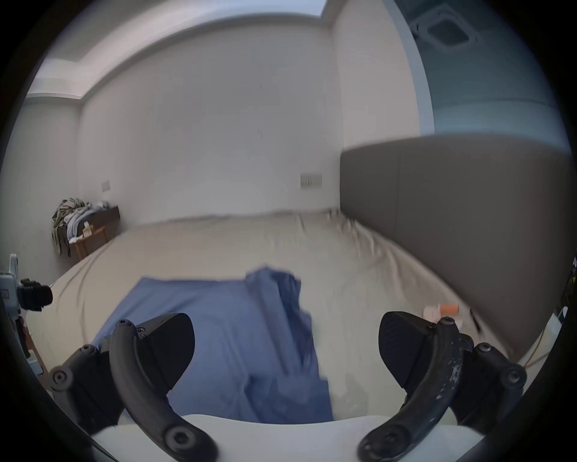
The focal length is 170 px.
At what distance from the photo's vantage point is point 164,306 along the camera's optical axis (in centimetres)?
39.8

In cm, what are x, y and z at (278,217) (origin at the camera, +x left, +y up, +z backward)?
(8.0, 10.9, -127.3)

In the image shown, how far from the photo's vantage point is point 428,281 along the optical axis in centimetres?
44.6

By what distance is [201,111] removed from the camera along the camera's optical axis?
1.041 meters

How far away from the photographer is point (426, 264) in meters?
0.496

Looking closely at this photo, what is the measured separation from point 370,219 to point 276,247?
56.0cm

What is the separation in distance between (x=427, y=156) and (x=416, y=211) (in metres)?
0.216

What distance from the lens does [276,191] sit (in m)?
1.340

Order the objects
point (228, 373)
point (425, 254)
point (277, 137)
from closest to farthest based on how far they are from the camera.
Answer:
point (228, 373), point (425, 254), point (277, 137)

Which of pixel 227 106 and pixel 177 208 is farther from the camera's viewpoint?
pixel 177 208

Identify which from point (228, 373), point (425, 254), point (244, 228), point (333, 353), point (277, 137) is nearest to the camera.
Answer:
point (228, 373)

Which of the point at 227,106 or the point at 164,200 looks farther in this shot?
the point at 164,200

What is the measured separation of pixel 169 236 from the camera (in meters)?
0.954

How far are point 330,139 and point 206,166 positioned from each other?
40.32 inches

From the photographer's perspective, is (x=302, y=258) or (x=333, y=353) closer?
(x=333, y=353)

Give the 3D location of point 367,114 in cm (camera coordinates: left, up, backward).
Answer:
(-49.5, 73.6, -83.1)

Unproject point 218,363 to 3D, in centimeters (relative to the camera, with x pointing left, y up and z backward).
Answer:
(14.6, -27.5, -26.6)

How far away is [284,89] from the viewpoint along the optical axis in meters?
1.053

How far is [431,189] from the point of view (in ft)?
1.467

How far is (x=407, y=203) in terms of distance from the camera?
58.4cm

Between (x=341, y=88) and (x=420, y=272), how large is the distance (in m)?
1.455

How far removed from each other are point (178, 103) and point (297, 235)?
148.7cm

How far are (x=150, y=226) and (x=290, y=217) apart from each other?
1251 millimetres
